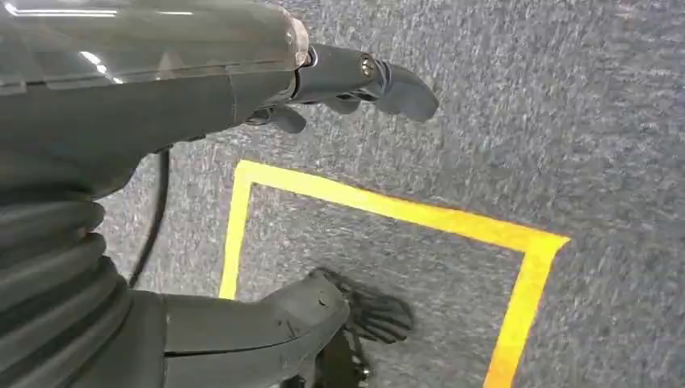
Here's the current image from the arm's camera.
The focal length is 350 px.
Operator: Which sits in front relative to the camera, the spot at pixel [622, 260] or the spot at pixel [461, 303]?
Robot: The closer one is the spot at pixel [622, 260].
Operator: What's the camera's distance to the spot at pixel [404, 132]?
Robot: Looks like 9 inches.
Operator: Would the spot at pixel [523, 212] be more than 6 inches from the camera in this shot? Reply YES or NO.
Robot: YES
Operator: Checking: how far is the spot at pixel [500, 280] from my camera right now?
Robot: Roughly 8 inches.
